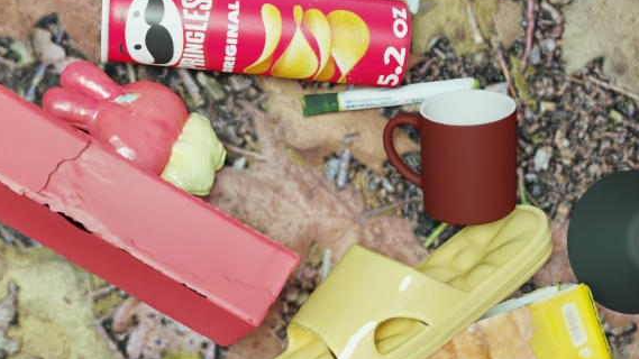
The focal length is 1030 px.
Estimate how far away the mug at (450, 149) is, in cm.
79.5
